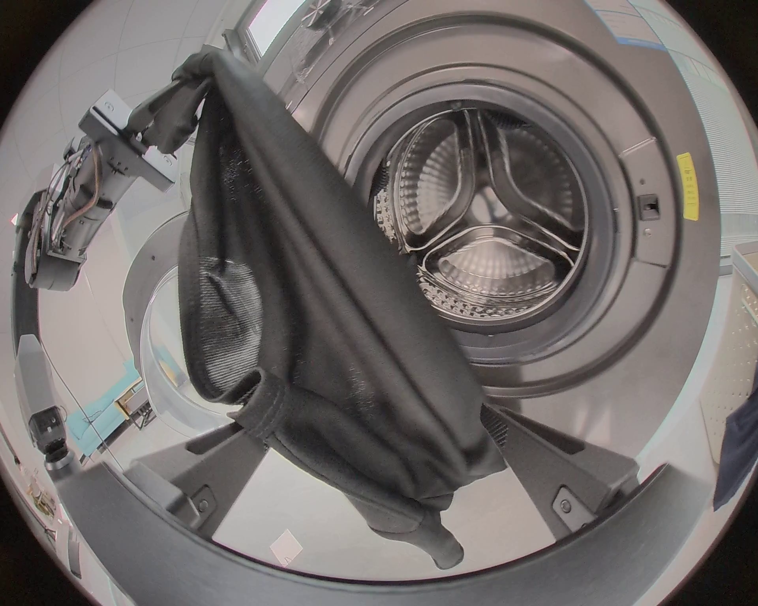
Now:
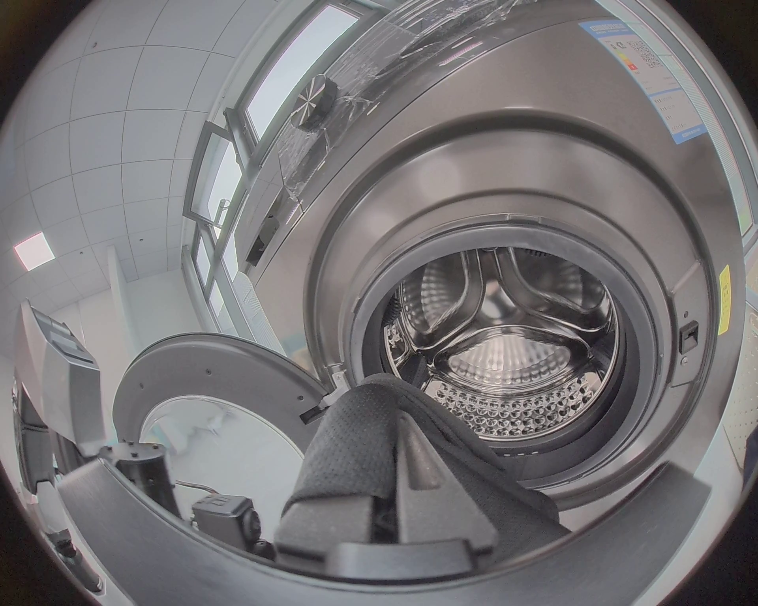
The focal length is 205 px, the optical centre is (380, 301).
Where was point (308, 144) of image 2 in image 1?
[314, 40]
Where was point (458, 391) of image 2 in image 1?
[444, 293]
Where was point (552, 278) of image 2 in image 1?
[544, 190]
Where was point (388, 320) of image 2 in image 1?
[377, 188]
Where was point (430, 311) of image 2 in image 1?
[424, 210]
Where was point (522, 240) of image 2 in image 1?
[479, 93]
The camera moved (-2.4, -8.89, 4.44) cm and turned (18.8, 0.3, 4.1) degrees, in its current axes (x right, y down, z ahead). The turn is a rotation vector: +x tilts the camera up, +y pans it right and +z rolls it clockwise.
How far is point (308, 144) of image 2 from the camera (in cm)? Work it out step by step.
Same point in image 1: (314, 40)
Lens distortion: too large to triangulate
Depth ≈ 16.2 cm
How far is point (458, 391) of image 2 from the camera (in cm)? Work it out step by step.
Same point in image 1: (444, 293)
Lens distortion: too large to triangulate
Depth ≈ 47.3 cm
